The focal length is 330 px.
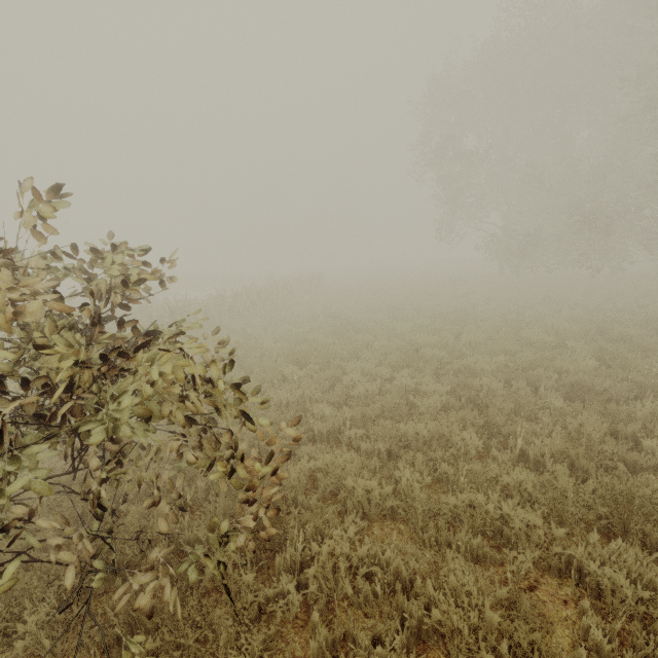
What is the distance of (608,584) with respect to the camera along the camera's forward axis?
296 centimetres

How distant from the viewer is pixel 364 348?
11.4 m

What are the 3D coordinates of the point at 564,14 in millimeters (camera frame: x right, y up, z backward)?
(12965, 17259, -18078)

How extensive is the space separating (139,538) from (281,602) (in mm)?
1752

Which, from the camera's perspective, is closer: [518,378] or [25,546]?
[25,546]

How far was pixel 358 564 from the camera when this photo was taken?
11.4 ft

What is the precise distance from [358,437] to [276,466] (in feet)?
8.29

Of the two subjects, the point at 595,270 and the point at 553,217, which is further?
the point at 553,217

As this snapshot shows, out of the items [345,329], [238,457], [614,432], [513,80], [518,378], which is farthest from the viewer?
[513,80]

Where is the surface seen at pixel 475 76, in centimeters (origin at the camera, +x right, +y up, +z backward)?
(1044, 1799, -2345)

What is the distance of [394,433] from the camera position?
5.41m

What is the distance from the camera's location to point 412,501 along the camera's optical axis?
4.31 m

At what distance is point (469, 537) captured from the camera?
11.5ft

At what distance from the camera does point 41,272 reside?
2.82 metres

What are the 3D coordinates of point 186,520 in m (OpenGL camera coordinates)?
(-1.73, -2.34, -4.01)

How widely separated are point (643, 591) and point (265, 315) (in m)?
15.6

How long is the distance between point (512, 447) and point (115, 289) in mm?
6041

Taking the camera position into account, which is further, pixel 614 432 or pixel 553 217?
pixel 553 217

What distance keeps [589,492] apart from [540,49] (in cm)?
2678

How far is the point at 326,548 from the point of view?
10.5 feet

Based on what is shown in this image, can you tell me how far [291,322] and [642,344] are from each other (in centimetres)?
1172

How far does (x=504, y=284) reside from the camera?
23531mm

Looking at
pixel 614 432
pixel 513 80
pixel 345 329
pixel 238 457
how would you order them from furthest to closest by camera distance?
1. pixel 513 80
2. pixel 345 329
3. pixel 614 432
4. pixel 238 457
